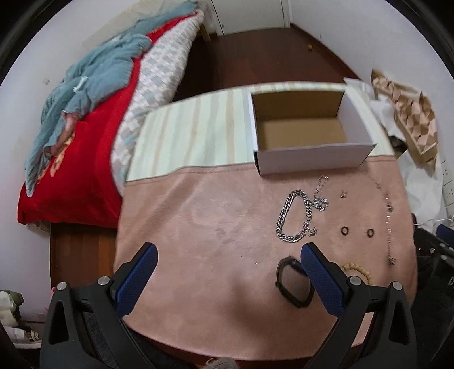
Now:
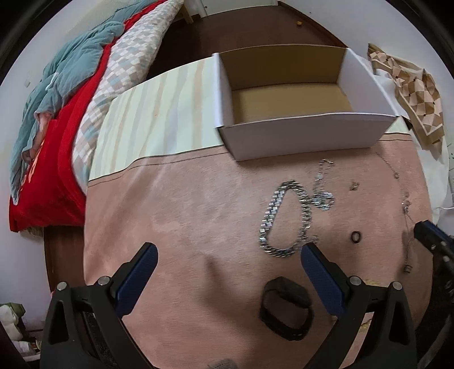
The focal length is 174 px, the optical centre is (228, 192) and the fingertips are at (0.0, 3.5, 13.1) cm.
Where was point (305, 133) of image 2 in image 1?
[309, 158]
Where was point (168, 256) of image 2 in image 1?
[205, 243]
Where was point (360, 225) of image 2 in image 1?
[348, 222]
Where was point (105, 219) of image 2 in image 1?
[145, 213]
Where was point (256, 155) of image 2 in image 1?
[275, 172]
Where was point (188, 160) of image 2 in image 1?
[224, 172]
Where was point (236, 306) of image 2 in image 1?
[256, 283]
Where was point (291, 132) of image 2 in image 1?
[301, 157]
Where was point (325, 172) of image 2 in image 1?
[322, 184]
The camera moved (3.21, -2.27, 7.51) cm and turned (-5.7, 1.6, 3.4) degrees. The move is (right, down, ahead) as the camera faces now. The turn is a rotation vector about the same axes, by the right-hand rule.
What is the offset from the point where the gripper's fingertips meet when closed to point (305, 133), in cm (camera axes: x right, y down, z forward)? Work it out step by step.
Same point in image 1: (309, 158)
Lens distortion: too large to triangulate
Depth ≈ 14.1 cm
Right of the camera ≈ 7.0 cm
Down from the camera ≈ -5.3 cm
From the fingertips = (right, down, depth) - fingertips = (7.0, -5.3, 14.1) - (0.0, 3.5, 13.1) = (7.0, -8.8, 1.0) cm
Would closing now pinch that exact spot? no
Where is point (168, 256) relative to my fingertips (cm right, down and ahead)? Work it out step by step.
Same point in image 1: (205, 243)
Lens distortion: too large to triangulate
Depth ≈ 18.8 cm
Right of the camera ≈ -7.0 cm
Down from the camera ≈ 7.5 cm
From the fingertips = (right, down, depth) - fingertips = (-7.0, 7.5, 18.8) - (0.0, 3.5, 13.1) = (-7.0, 4.0, 5.7) cm
Would closing now pinch that exact spot? no
